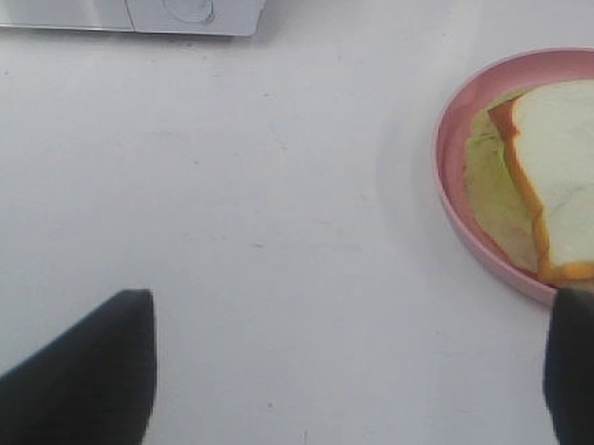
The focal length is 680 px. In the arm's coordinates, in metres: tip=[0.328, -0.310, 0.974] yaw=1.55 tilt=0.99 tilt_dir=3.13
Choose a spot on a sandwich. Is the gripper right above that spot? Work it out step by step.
Sandwich: pixel (589, 187)
Going straight down, the gripper lands: below the picture
Offset right in the picture: about 0.135 m
Offset up in the picture: about 0.164 m
Picture right, in the arm's axes = (cos(yaw), sin(yaw)) = (cos(1.55), sin(1.55)) = (0.021, 1.000)
Picture up, in the arm's axes = (-sin(yaw), cos(yaw)) = (-1.000, 0.021)
Move = offset right * picture right + offset up * picture up = 0.135 * (0.021, 1.000) + 0.164 * (-1.000, 0.021) = (-0.161, 0.138) m
Goal = tip + move = (0.328, -0.310) + (-0.161, 0.138) = (0.167, -0.172) m
Distance to move = sqrt((-0.161)^2 + 0.138^2) = 0.212 m
Lined up (within 0.02 m)? 0.212 >= 0.02, so no
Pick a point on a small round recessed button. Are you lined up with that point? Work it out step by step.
Small round recessed button: pixel (187, 3)
Going straight down, the gripper lands: below the picture
Offset right in the picture: about -0.114 m
Offset up in the picture: about 0.342 m
Picture right, in the arm's axes = (cos(yaw), sin(yaw)) = (cos(1.55), sin(1.55)) = (0.021, 1.000)
Picture up, in the arm's axes = (-sin(yaw), cos(yaw)) = (-1.000, 0.021)
Move = offset right * picture right + offset up * picture up = -0.114 * (0.021, 1.000) + 0.342 * (-1.000, 0.021) = (-0.344, -0.107) m
Goal = tip + move = (0.328, -0.310) + (-0.344, -0.107) = (-0.016, -0.417) m
Distance to move = sqrt((-0.344)^2 + (-0.107)^2) = 0.360 m
Lined up (within 0.02 m)? 0.360 >= 0.02, so no
